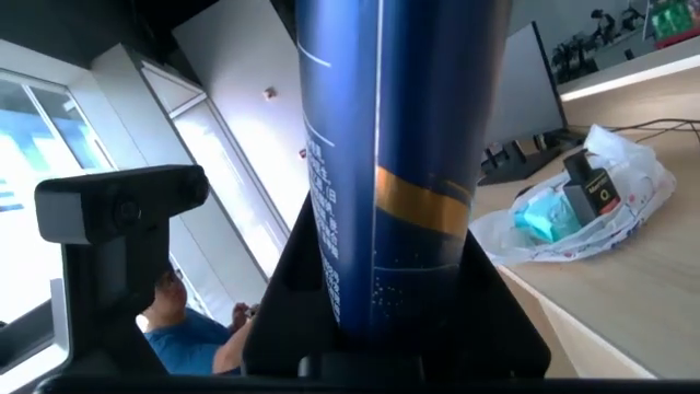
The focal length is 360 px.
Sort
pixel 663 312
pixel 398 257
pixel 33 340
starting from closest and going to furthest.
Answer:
pixel 398 257
pixel 33 340
pixel 663 312

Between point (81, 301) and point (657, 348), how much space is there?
0.495 m

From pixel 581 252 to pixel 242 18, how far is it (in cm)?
408.0

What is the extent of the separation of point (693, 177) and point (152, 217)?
760mm

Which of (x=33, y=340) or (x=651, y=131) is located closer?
(x=33, y=340)

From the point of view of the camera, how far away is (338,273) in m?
0.067

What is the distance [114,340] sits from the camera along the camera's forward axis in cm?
20.0

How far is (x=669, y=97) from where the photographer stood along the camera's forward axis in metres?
0.752

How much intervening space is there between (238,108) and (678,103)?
3.806m

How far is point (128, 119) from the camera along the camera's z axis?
2750mm

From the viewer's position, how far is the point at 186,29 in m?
3.816

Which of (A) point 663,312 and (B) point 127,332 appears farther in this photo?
(A) point 663,312

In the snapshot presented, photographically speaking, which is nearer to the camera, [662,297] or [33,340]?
[33,340]

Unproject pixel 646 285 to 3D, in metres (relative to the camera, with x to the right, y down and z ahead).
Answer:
(0.367, 0.107, 0.433)

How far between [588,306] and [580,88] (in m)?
0.637

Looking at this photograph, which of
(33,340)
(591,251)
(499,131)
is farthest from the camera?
(499,131)

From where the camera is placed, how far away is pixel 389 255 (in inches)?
2.37

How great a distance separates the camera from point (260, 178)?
4034 millimetres

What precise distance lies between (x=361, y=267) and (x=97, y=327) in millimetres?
196

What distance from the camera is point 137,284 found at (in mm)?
200

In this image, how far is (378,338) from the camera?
0.226 ft

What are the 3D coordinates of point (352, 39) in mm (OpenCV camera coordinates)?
(1, -21, 47)

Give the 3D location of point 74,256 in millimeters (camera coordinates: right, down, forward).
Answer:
(-131, 28, 171)
